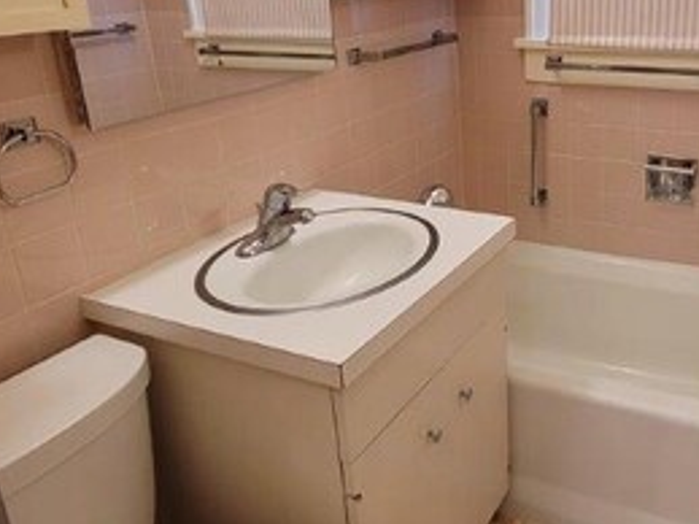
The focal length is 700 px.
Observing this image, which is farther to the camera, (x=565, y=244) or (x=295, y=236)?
(x=565, y=244)

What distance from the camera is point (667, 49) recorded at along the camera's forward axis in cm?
179

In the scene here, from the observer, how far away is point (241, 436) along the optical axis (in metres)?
1.26

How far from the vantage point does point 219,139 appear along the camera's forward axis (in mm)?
1520

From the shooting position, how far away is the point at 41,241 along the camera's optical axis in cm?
125

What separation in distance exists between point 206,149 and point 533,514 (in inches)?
46.8

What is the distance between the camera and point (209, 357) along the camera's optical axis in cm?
123

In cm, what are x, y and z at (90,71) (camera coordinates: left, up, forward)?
(39, 31, 123)

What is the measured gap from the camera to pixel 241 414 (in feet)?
4.07

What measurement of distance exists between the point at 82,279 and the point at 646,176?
1514 mm

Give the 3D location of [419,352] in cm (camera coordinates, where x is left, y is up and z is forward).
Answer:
(-14, -15, 127)

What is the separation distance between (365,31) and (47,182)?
0.91 meters

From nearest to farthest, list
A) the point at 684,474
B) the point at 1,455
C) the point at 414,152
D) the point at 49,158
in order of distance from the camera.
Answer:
the point at 1,455
the point at 49,158
the point at 684,474
the point at 414,152

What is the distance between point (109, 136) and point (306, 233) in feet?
1.42

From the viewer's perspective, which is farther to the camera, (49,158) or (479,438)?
(479,438)

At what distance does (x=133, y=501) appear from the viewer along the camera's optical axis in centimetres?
124

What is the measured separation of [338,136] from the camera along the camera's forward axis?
182cm

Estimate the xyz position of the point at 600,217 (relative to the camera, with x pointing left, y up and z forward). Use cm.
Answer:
(-82, 14, 215)

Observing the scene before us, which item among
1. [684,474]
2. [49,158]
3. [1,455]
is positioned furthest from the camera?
[684,474]

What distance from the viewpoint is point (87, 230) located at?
1.31 metres

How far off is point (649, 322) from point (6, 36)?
1.82 m

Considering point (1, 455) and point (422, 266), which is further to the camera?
point (422, 266)

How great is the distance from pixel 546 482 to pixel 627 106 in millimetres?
1078
